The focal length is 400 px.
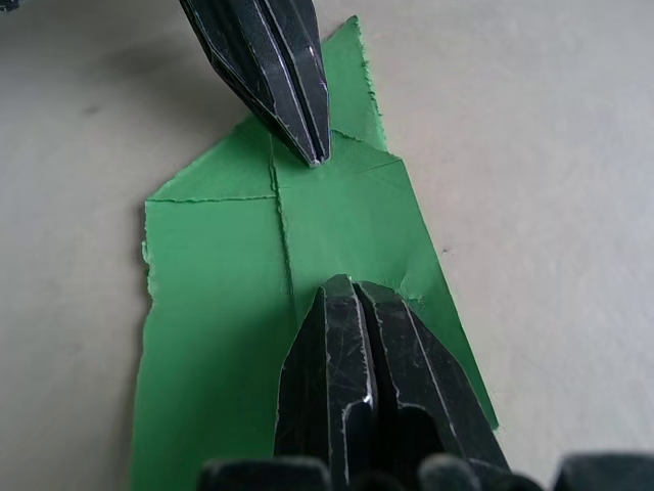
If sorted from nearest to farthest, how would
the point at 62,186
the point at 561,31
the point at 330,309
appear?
the point at 330,309 < the point at 62,186 < the point at 561,31

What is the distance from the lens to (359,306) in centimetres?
7.9

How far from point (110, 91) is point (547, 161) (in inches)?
5.83

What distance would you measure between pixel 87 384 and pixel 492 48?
167 millimetres

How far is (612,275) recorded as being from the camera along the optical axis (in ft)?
0.362

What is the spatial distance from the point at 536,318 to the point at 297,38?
10.0cm

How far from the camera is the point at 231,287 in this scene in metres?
0.108

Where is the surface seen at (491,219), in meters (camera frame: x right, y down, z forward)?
(0.048, -0.007, 0.117)

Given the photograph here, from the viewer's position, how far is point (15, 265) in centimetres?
11.1

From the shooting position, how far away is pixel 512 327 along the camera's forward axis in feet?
0.342

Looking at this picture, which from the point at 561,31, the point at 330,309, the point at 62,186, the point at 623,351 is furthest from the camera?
the point at 561,31

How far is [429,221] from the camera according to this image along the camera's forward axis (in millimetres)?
117

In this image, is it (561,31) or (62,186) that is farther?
(561,31)

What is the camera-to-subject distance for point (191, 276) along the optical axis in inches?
4.30

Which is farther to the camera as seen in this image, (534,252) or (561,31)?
(561,31)

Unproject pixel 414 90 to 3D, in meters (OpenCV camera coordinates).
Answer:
(0.030, -0.052, 0.137)

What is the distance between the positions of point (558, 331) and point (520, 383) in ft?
0.059

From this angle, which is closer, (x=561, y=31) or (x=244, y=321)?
(x=244, y=321)

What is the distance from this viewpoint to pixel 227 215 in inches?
4.60

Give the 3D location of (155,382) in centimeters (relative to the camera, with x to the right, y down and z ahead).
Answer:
(-4.3, 3.4, 9.8)

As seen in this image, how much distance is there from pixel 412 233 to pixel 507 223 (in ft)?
0.094

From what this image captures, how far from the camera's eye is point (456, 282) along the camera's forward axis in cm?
10.9
